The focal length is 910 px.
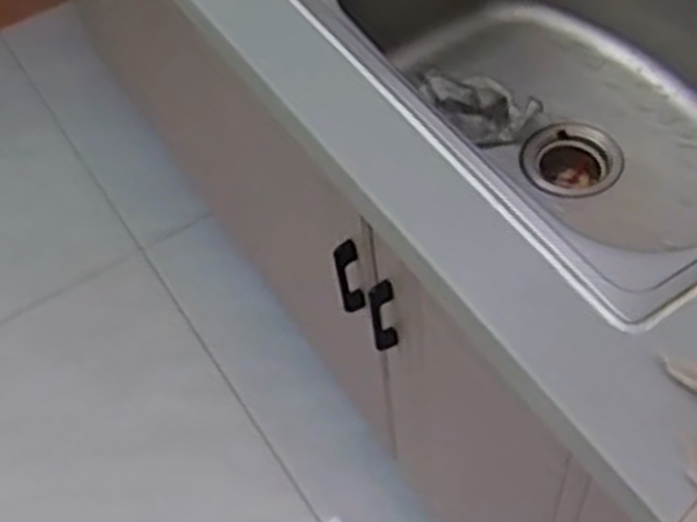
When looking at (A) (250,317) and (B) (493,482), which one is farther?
(A) (250,317)

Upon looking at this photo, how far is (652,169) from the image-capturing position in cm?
97.6

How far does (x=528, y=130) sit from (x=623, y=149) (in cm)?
10.7

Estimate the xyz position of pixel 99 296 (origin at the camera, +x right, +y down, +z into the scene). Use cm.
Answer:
(-45.2, 6.6, 169.1)

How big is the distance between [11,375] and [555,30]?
1093mm

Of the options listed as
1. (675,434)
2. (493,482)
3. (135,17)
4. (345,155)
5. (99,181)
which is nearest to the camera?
(675,434)

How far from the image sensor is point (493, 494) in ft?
3.35

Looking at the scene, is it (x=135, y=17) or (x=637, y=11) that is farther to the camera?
(x=135, y=17)

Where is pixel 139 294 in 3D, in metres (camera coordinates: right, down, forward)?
(-0.375, 0.060, 1.672)

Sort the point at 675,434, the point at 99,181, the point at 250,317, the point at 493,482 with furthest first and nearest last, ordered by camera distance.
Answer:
the point at 99,181 → the point at 250,317 → the point at 493,482 → the point at 675,434

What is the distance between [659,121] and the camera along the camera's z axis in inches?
39.64

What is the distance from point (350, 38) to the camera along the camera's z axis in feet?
2.80

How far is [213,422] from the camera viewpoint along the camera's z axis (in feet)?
4.93

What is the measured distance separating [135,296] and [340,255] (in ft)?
2.68

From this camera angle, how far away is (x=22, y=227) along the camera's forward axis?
5.955 ft

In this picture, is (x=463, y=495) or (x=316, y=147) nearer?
(x=316, y=147)

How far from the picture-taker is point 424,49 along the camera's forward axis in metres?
1.13

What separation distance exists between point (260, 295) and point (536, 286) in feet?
3.00

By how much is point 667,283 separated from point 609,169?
1.208ft

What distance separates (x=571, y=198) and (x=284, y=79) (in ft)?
1.07

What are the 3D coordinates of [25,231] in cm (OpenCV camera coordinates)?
(-62.3, -5.6, 180.9)

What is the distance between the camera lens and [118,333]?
5.352ft

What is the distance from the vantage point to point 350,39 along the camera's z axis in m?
0.85
